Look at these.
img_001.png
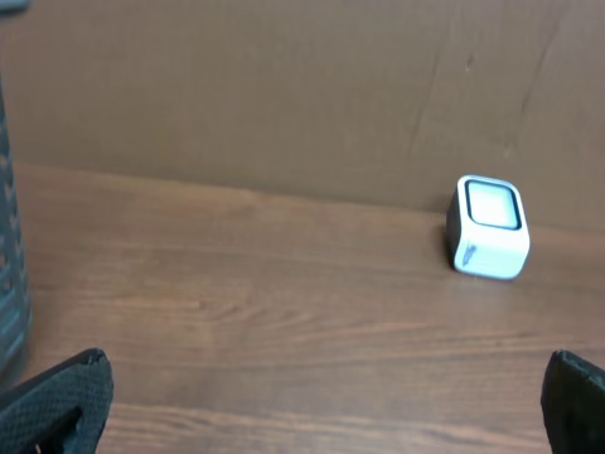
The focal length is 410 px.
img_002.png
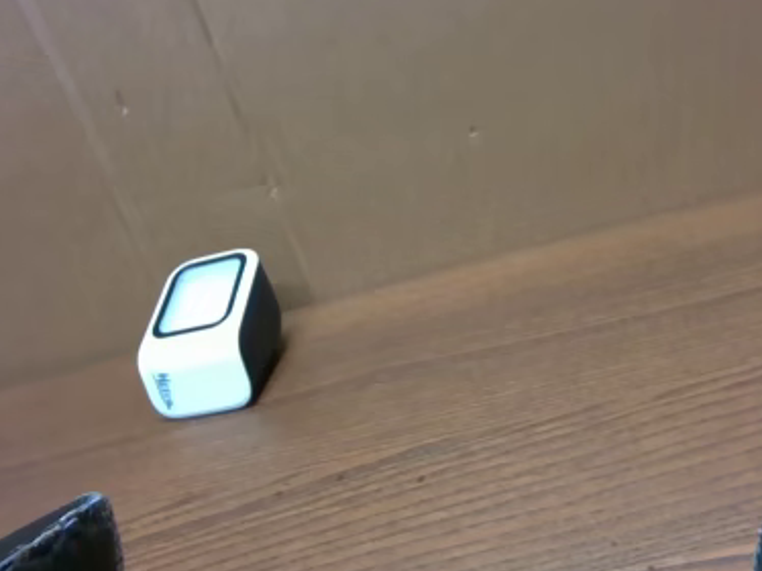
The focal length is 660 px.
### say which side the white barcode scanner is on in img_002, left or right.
left

